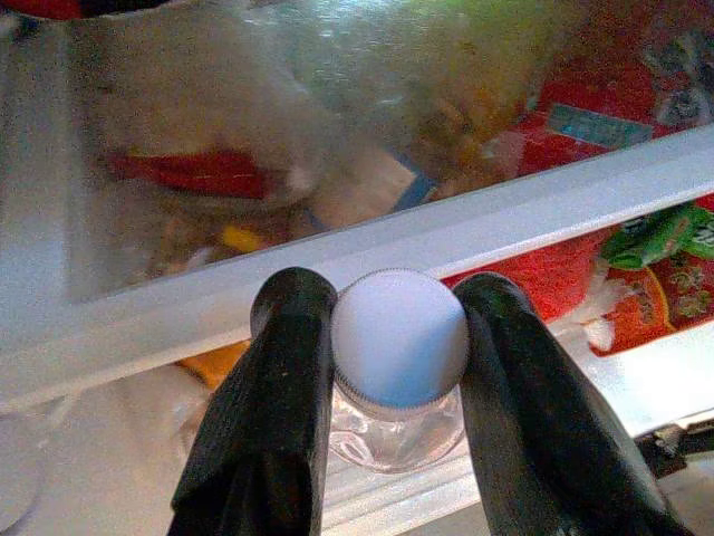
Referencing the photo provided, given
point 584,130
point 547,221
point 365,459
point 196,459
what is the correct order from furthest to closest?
point 584,130
point 547,221
point 365,459
point 196,459

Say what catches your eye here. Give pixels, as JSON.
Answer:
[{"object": "small clear bottle", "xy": [397, 367]}]

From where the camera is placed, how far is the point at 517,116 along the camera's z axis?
34.7 cm

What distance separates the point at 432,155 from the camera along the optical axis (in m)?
0.340

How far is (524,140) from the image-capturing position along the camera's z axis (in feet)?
1.107

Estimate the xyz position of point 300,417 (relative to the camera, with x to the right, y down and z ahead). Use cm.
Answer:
(-0.8, 2.0, 6.0)

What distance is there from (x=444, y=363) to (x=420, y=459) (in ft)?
0.164

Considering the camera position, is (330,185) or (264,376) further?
(330,185)

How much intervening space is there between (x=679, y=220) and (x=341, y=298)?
1.146ft

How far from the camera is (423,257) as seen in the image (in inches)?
7.93

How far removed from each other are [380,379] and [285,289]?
0.026 metres

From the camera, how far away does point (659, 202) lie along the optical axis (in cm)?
21.9

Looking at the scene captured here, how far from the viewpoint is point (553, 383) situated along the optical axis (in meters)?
0.063

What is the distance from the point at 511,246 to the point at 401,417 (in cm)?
14.0

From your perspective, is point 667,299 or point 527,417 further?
point 667,299

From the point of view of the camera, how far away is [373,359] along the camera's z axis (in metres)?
0.084

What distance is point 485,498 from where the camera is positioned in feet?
0.256

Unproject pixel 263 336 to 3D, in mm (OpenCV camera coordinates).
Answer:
(-16, 12, 77)
